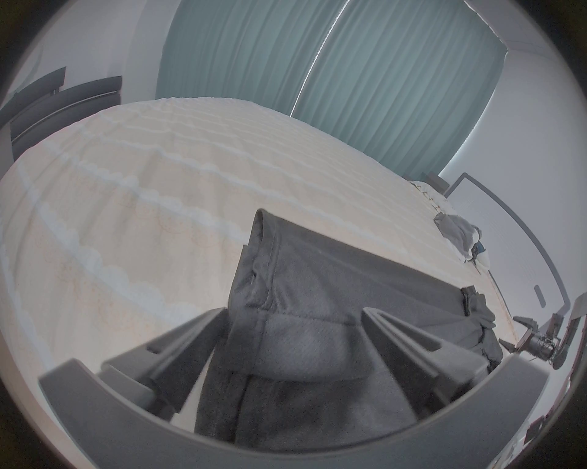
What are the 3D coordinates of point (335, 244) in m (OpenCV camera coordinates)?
(0.045, 0.011, 0.166)

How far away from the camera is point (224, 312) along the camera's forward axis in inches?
3.25

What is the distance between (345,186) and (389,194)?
9.74 inches

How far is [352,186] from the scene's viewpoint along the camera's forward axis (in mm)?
336

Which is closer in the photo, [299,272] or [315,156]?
[299,272]

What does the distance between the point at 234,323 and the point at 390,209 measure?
1.306 ft

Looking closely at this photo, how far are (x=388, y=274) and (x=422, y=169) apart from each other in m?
1.95

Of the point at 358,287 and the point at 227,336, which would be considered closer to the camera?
the point at 227,336

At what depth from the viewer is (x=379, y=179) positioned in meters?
0.56

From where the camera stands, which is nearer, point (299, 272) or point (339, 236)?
point (299, 272)

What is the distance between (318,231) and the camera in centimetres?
17.3

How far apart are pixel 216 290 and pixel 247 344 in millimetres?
39

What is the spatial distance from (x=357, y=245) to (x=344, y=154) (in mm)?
550

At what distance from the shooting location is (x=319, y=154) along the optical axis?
42.0cm

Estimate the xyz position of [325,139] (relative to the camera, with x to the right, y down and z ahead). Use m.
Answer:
(0.162, -0.475, 0.716)

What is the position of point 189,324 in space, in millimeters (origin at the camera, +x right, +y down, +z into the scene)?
(-51, 45, 65)

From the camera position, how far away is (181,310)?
0.250 feet

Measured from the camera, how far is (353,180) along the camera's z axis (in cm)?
37.5

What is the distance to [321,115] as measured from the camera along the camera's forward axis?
1.22 m

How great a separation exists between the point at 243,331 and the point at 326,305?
0.06 metres

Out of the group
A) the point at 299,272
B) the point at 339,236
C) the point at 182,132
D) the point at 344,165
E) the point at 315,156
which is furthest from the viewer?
the point at 344,165

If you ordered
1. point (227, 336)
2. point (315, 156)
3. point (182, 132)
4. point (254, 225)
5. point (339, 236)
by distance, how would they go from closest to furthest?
point (227, 336) → point (254, 225) → point (339, 236) → point (182, 132) → point (315, 156)

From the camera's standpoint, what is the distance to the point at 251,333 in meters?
0.08
